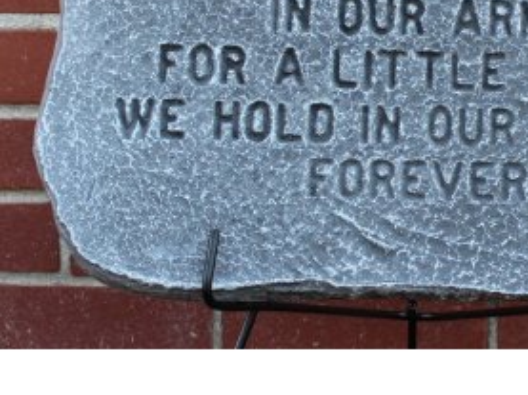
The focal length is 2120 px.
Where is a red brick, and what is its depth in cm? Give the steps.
Position in the image: (355, 329)
Edge pixels: (223, 331), (487, 331)
Size in pixels = 487 − 223 = 264 px
Physical size ≈ 19.5 cm
Distance from the camera = focal length × physical size / size in pixels = 2120 × 19.5 / 264 = 156.6 cm
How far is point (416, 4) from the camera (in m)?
1.36
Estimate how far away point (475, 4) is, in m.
1.37
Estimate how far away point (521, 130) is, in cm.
136.1
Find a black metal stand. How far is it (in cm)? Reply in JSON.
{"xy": [412, 313], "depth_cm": 142.1}
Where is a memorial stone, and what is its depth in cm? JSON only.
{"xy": [426, 75], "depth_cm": 136.1}
